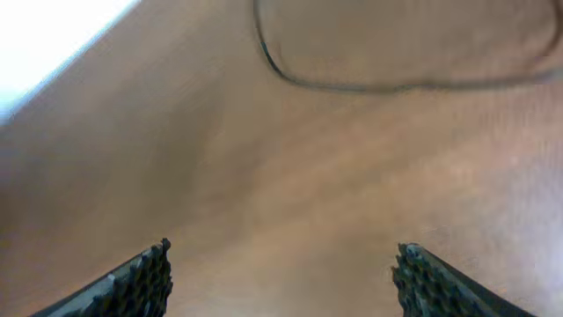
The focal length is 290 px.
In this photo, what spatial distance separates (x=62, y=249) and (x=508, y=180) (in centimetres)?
60.8

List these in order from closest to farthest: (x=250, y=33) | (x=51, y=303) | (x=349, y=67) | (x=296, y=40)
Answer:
(x=349, y=67) < (x=296, y=40) < (x=250, y=33) < (x=51, y=303)

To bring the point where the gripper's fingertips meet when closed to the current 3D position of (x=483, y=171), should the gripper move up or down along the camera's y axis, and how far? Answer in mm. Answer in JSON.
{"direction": "up", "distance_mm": 23}

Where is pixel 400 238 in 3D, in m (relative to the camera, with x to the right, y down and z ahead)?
(0.112, 0.074, 0.262)

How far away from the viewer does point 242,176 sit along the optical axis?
34.4 cm

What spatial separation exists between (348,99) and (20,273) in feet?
2.049

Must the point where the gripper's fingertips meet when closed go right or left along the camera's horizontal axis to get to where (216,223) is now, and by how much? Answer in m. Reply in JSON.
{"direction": "left", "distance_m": 0.076}

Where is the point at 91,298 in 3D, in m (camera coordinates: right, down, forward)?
(-0.040, 0.030, 0.060)

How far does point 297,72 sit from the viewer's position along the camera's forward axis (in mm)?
337

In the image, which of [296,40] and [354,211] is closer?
[354,211]

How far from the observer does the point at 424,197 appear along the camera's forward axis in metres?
0.260

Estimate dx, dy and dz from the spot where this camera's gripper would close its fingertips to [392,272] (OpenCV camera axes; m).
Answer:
(0.104, 0.070, 0.165)

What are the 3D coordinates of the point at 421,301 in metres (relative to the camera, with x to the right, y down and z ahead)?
(0.037, 0.038, 0.074)

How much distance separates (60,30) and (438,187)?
65.4cm

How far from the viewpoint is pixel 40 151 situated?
1.784ft

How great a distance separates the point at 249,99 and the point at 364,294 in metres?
0.252

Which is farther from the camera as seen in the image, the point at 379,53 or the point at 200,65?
the point at 200,65

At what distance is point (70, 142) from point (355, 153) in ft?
1.643

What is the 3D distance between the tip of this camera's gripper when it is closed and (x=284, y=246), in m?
0.221

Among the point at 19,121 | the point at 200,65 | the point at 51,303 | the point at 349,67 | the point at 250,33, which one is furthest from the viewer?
the point at 19,121

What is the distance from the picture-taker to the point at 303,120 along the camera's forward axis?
12.73 inches

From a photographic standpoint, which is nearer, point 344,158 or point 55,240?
point 344,158

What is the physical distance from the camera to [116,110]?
1.538 ft

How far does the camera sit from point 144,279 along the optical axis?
0.079 meters

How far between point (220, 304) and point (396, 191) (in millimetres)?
232

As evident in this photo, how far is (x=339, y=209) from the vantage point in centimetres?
29.0

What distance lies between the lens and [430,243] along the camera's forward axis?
251mm
